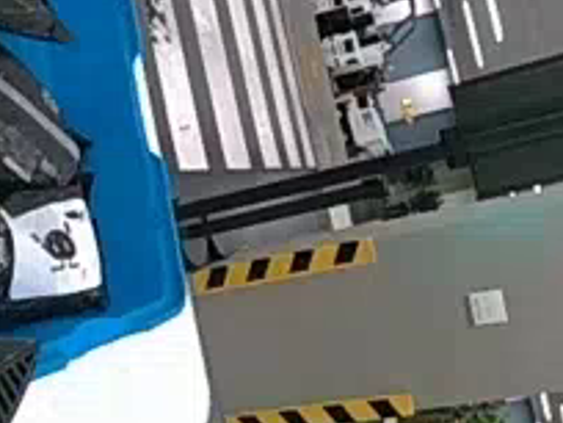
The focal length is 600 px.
Let me know whether the point at (310, 150) is farther from the camera than 3.2 m. Return a boolean.
true

For my depth test, please say which of the point at (340, 181) and the point at (404, 261) is the farther object. Answer in a sentence.
In terms of distance to the camera, between the point at (340, 181) and the point at (404, 261) the larger belongs to the point at (404, 261).

So is the point at (238, 40) further from the camera than 7 m, would you say? Return a boolean.
false

Is distance camera to the point at (133, 114) smaller than 0.6 m? Return a boolean.
true

Roughly how far is the point at (340, 181) from the point at (404, 261) in the actual scene? Answer in a sentence.
The estimated distance from the point at (404, 261) to the point at (340, 181) is 0.84 m.

How far is the point at (429, 264) from me, looking through this camera? Answer in a sentence.
The z-distance from the camera to the point at (429, 264) is 2.41 m.

Tell me the distance from the viewpoint to the point at (260, 333). Answer in a sentence.
Looking through the camera, the point at (260, 333) is about 2.58 m away.

Measure how far the point at (429, 264) and the point at (133, 114) are from each other. Answer in a sentence.
From the point at (429, 264) to the point at (133, 114) it is 2.09 m.

